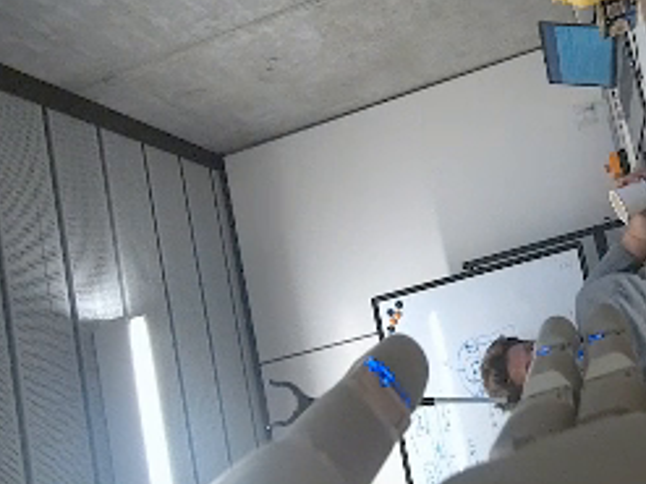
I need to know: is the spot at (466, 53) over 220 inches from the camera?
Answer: no
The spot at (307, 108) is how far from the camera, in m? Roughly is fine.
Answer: approx. 2.49 metres
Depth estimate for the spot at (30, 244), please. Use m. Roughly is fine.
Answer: approx. 1.85 metres
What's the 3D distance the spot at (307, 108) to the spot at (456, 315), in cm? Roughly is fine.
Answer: approx. 103 centimetres
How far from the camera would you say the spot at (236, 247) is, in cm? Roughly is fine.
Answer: approx. 272 centimetres
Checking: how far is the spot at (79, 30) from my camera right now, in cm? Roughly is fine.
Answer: approx. 183 centimetres
